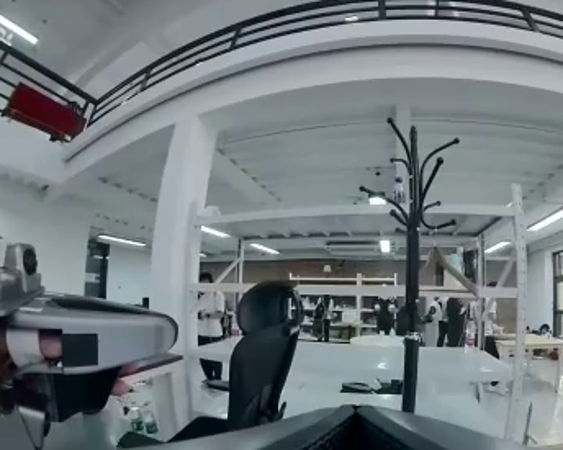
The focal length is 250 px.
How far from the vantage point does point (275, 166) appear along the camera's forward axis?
3.117 meters

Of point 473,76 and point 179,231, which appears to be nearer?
point 473,76

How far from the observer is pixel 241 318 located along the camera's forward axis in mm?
675

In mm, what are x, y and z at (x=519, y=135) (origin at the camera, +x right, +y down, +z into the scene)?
(2015, -979, 1586)

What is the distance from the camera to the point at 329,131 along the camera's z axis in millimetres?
2332

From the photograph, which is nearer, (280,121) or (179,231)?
(179,231)

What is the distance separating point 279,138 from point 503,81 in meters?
1.955

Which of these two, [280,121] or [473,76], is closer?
[473,76]

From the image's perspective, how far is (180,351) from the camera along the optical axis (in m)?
1.518

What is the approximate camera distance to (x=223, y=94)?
1.829m

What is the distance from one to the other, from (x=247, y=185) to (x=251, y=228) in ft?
5.981

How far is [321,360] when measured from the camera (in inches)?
48.85

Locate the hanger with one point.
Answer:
(447,269)

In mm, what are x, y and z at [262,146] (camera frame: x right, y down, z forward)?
(-214, -825, 2743)

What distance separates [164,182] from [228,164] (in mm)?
1353

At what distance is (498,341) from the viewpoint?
7.534 ft

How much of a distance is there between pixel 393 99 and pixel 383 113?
21.03 inches

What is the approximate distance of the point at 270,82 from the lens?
1662 millimetres
